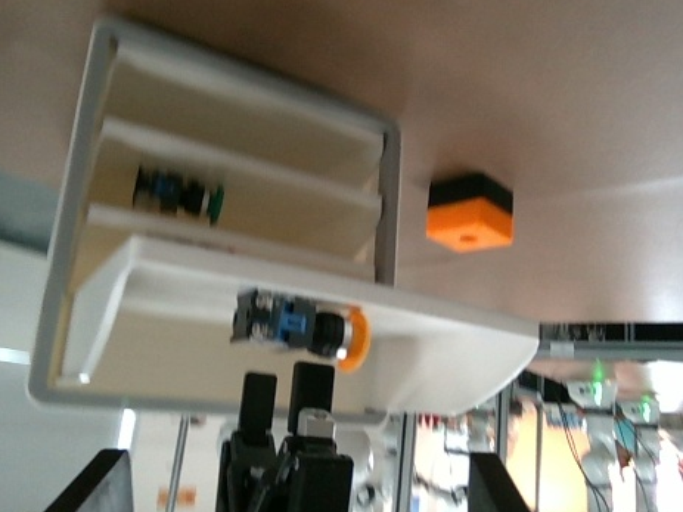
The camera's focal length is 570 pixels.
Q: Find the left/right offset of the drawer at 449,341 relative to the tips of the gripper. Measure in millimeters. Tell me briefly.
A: It's 99 millimetres to the right.
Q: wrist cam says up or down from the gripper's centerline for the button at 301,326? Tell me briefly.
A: Up, as the camera sees it.
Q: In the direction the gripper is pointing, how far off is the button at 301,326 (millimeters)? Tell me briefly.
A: Roughly 164 millimetres.
